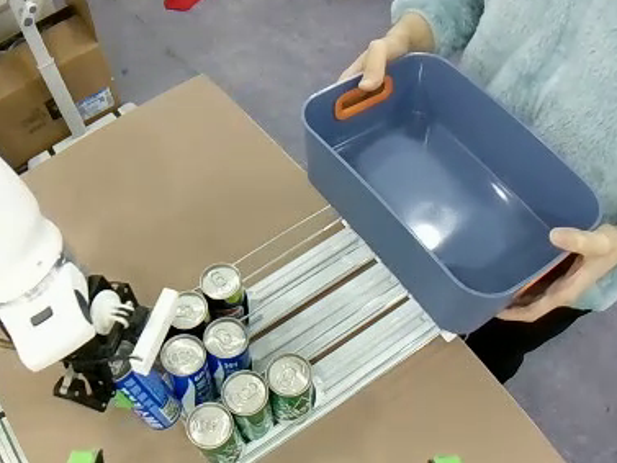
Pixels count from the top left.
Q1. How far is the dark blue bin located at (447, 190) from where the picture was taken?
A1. approximately 0.666 metres

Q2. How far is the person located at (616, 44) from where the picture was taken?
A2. approximately 0.518 metres

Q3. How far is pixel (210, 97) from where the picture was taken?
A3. approximately 1.073 metres

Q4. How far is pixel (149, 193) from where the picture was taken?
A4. approximately 0.952 metres

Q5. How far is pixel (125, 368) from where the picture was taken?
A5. approximately 0.575 metres

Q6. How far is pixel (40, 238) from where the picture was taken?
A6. approximately 0.439 metres

